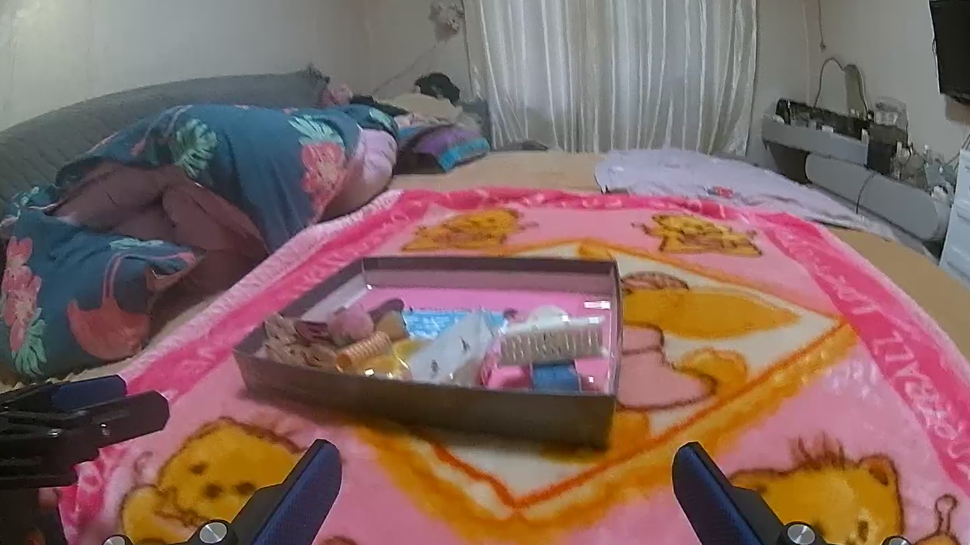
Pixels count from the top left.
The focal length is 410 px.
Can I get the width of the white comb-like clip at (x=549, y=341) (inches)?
Looks like 1.1 in.

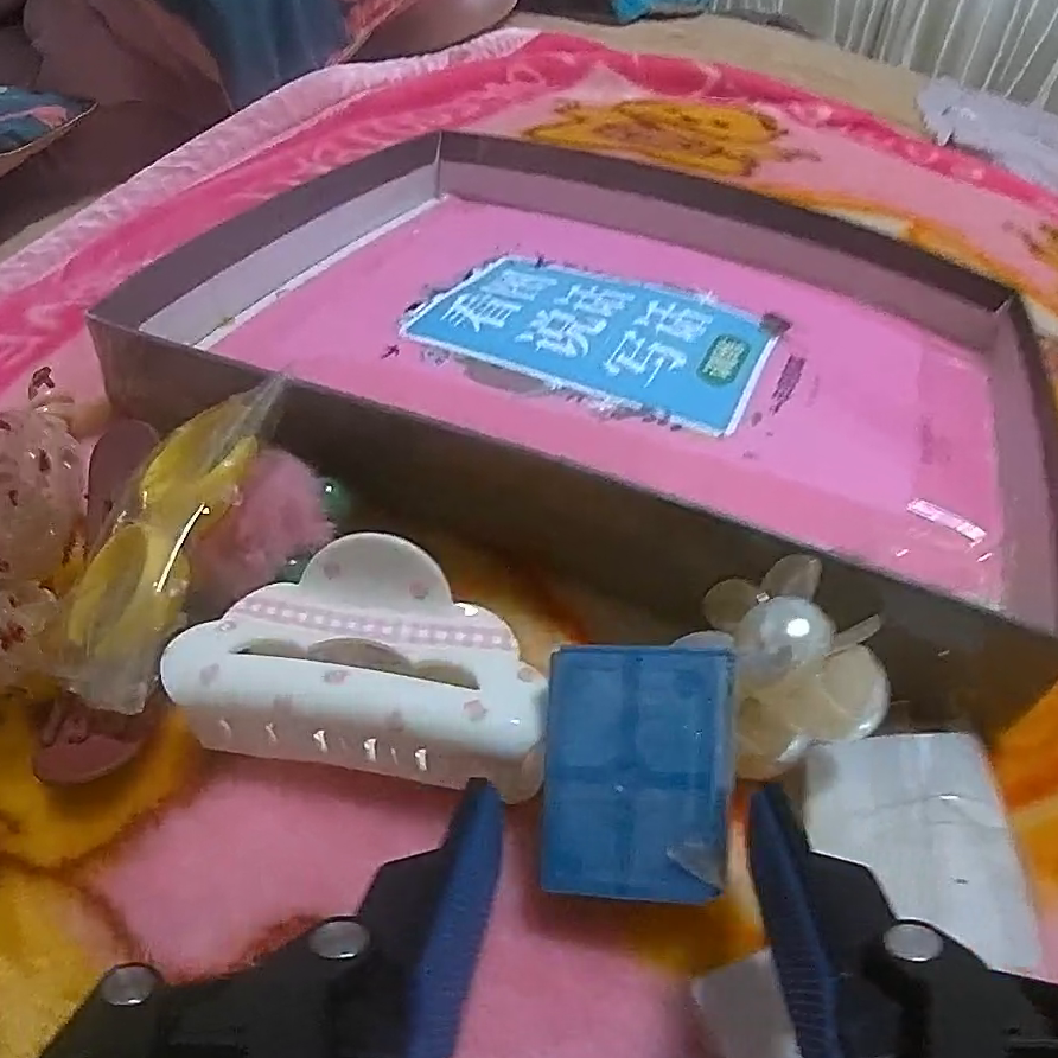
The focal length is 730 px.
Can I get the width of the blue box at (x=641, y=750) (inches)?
Looks like 1.2 in.

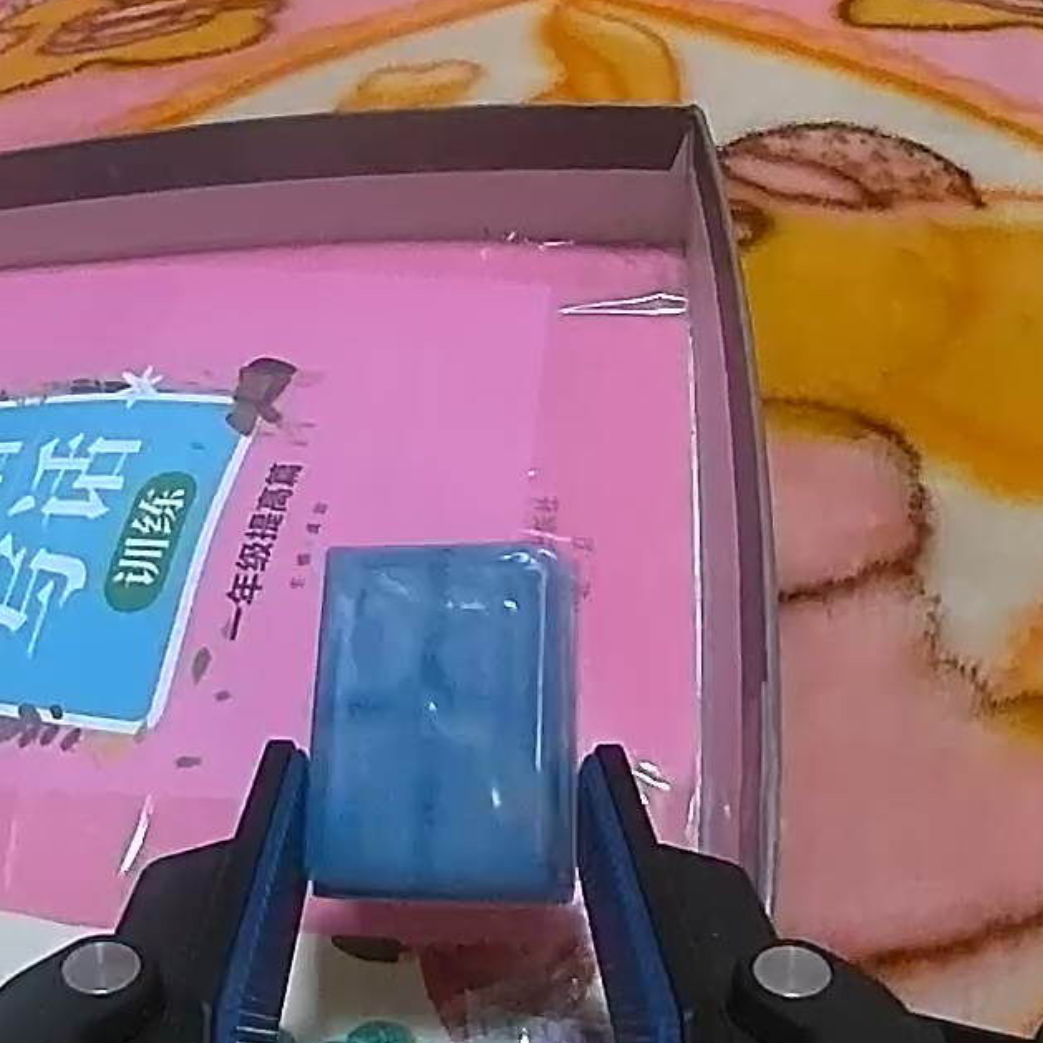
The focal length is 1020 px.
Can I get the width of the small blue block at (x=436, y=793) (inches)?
Looks like 1.1 in.

